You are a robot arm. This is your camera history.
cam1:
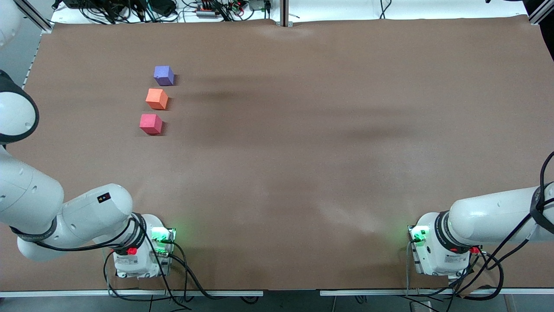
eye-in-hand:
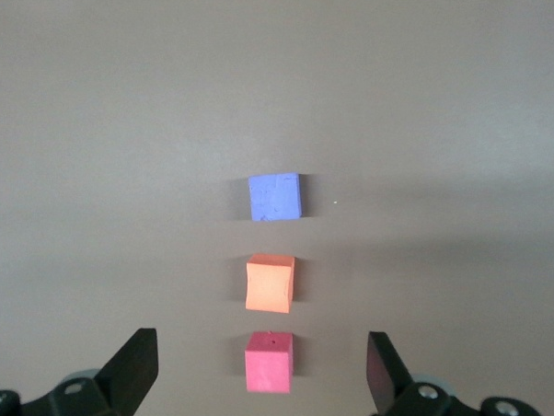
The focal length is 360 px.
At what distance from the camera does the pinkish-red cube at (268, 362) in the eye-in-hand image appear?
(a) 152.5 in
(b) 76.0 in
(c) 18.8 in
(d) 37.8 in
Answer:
c
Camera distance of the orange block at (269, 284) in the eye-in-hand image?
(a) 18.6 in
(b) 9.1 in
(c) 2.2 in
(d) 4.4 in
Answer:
a
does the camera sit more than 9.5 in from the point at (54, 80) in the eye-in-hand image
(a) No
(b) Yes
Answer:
b
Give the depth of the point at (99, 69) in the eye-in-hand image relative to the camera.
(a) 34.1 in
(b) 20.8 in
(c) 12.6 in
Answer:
b
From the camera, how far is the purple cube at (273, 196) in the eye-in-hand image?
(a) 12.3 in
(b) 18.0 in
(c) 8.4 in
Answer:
b
